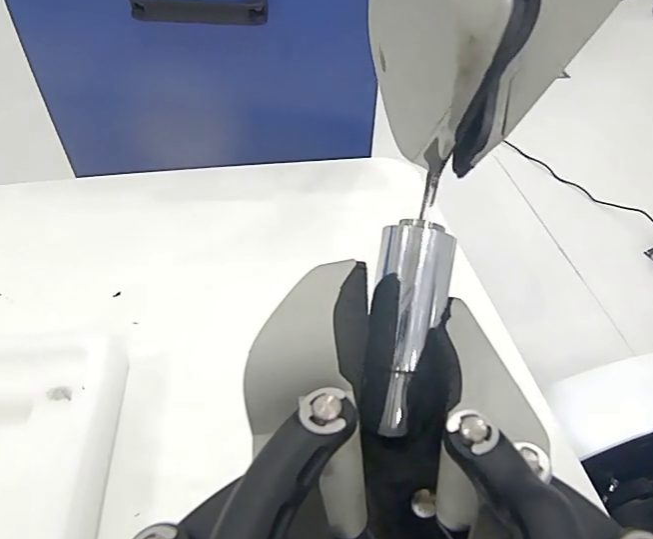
Q: Which is at a greater distance from the camera, point (507, 471) or the chrome cylinder at (409, 318)? Tell me briefly.
A: The chrome cylinder at (409, 318) is the farther one.
Q: Is point (302, 485) set back farther from the camera than point (423, 405)?
A: No
Q: Roughly how far is point (521, 258) from the chrome cylinder at (409, 318) in the actual scene? Tell me briefly.
A: About 1433 mm, straight-line.
